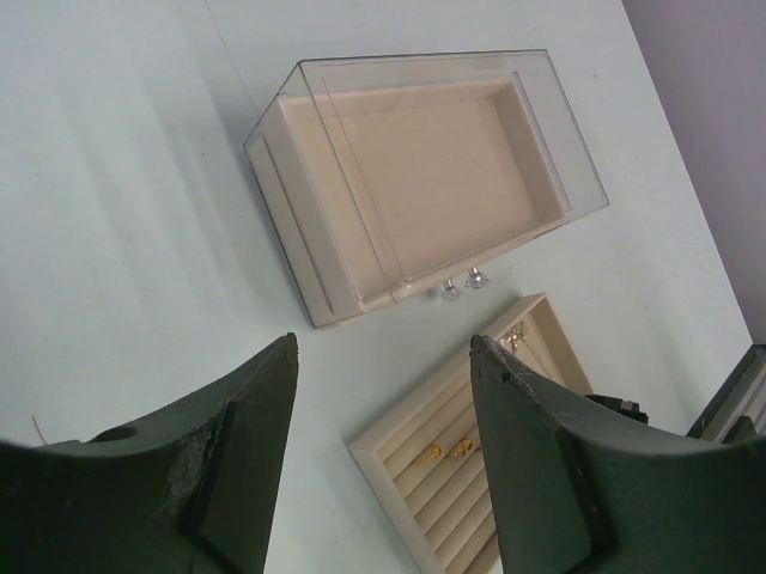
### How far are the pincers' tips from the beige box at [405, 168]?
[A] 0.218 metres
[B] 0.106 metres
[A] 0.218 metres

### Measure how far the small knob at [476, 280] is from the gripper's fingertips.
[A] 0.055 metres
[B] 0.107 metres
[C] 0.028 metres
[D] 0.209 metres
[D] 0.209 metres

